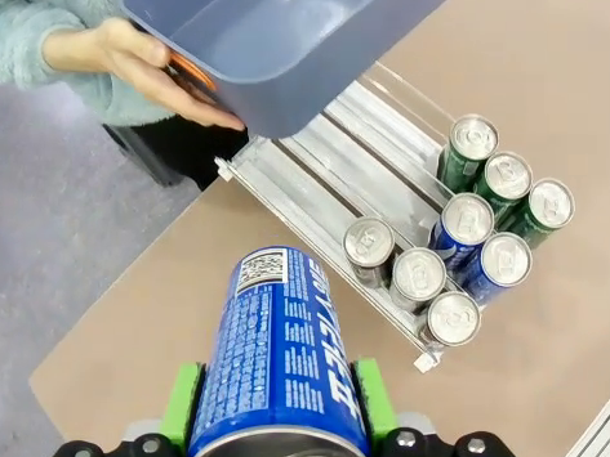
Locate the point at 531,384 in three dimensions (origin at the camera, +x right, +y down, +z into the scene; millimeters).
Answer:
(281, 189, 502)

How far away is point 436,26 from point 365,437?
2.257 ft

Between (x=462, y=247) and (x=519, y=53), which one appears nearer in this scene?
(x=462, y=247)

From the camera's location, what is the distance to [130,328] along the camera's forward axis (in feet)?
1.94

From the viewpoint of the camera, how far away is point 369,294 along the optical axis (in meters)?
0.55

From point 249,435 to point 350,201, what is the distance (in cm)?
51.2

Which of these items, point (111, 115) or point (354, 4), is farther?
point (111, 115)

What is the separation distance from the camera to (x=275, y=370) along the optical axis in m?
0.12

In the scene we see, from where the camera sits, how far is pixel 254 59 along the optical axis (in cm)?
41.7

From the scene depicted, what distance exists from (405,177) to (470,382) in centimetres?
27.3

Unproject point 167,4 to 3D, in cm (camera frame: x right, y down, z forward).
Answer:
(-13.0, -21.7, 39.7)

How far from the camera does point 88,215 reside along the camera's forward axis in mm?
1654

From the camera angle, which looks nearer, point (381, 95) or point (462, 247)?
point (462, 247)

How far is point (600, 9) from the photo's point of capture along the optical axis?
2.088 ft

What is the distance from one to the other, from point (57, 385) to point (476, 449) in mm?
653

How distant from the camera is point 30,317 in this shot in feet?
5.12

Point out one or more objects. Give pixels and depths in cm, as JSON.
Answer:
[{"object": "blue can", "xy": [279, 372], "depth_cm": 11.6}]

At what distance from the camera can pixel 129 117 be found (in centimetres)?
60.0
